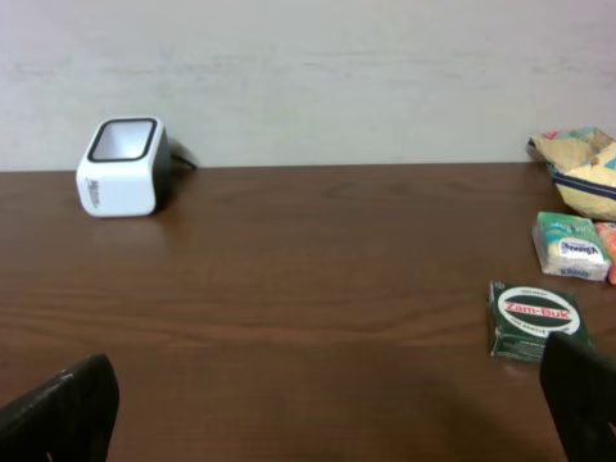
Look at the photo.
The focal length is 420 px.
Operator: Point column 10, row 144 from point column 239, row 217, distance?
1: 40 cm 2: 8 cm 3: 18 cm
Robot: 1
Operator: the depth at point column 19, row 207?
1: 36 cm 2: 80 cm 3: 54 cm 4: 119 cm
Robot: 3
Operator: For this image, is point column 239, row 217 less than 120 cm away from the camera?
1: No 2: Yes
Robot: 2
Operator: Please identify which of point column 493, row 76 and point column 406, row 284 is nearest the camera.
1: point column 406, row 284 2: point column 493, row 76
Robot: 1
Operator: What is the true 3D distance from point column 19, row 207 to point column 406, row 284?
1: 49 cm 2: 16 cm 3: 28 cm 4: 88 cm
Robot: 1
